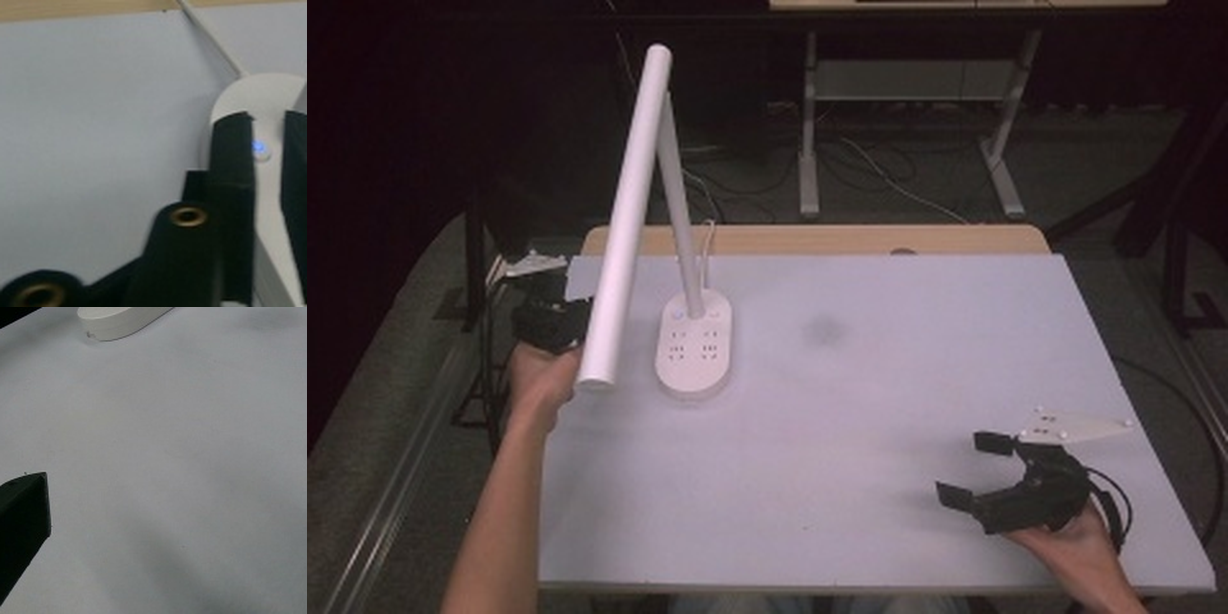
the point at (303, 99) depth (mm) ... 197
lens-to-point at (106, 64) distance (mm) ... 283
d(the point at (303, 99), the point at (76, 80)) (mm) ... 143
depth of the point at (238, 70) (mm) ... 271
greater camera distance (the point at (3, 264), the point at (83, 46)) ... point at (83, 46)
